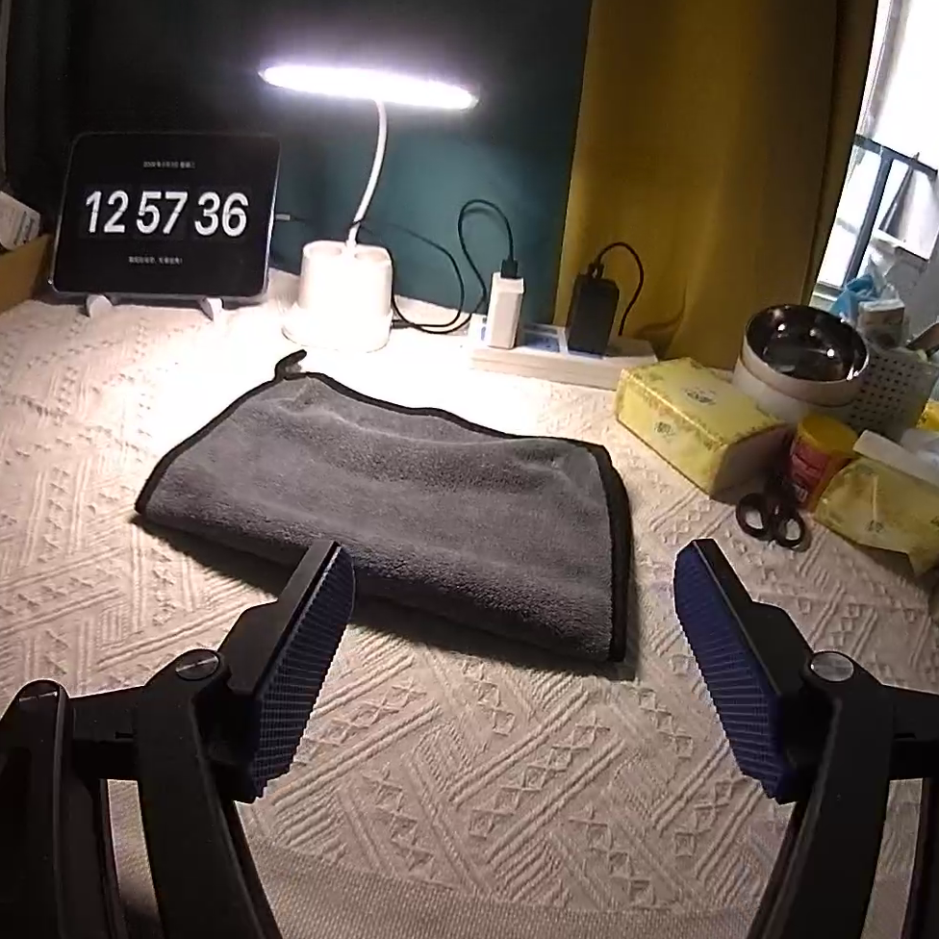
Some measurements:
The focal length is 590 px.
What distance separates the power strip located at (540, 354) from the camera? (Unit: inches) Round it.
22 in
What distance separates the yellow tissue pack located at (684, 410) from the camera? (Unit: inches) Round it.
18 in
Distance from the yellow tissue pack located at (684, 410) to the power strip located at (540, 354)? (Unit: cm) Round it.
16 cm
